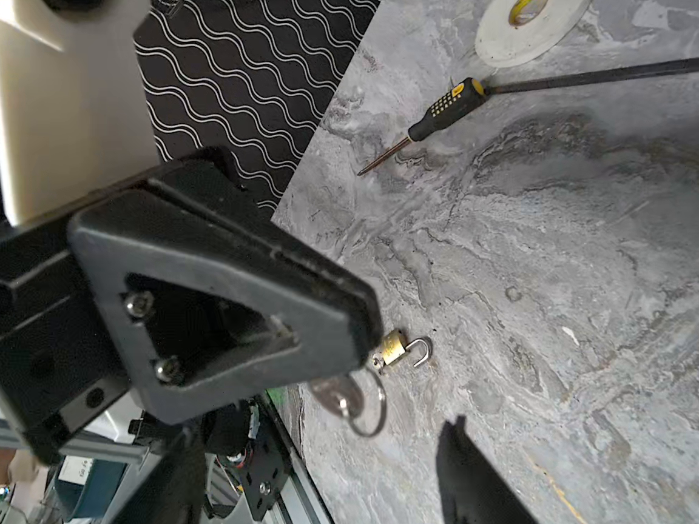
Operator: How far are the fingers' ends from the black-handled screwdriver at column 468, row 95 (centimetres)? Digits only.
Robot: 39.4
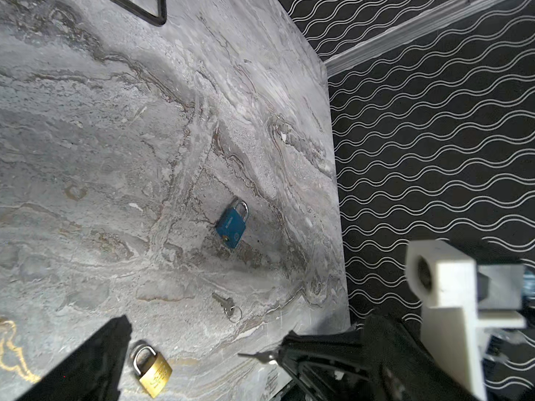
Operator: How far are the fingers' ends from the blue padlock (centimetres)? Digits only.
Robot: 22.5
